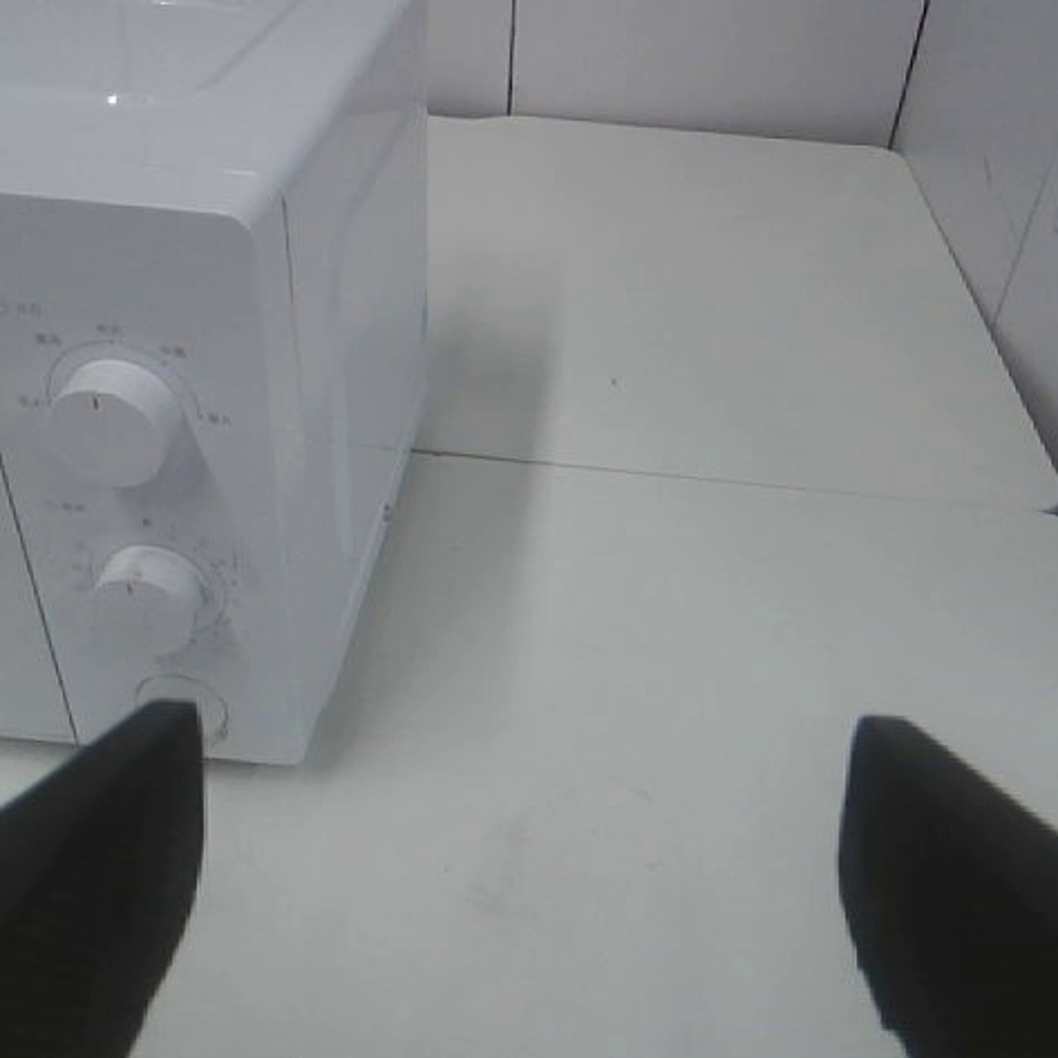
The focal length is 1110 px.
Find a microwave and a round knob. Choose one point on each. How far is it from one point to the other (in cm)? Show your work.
Microwave: at (126, 224), depth ~ 31.5 cm
Round knob: at (117, 419), depth ~ 33.6 cm
Difference in the image plane ~ 5.4 cm
Depth difference = 33.6 - 31.5 = 2.1 cm
Distance = sqrt(difference in the image plane**2 + depth difference**2) = sqrt(5.4**2 + 2.1**2) = 5.8 cm
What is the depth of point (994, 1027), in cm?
9.4
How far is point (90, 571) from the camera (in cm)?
39.4
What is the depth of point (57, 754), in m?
0.464
